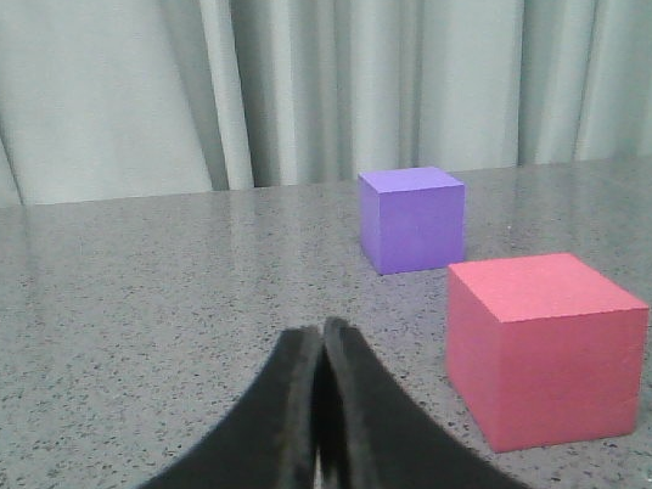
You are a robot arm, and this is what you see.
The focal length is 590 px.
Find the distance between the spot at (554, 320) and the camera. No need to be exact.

The depth is 23 cm.

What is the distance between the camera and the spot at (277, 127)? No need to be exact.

Roughly 65 cm from the viewpoint.

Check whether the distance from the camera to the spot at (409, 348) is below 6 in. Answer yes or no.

No.

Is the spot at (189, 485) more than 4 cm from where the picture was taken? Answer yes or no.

Yes.

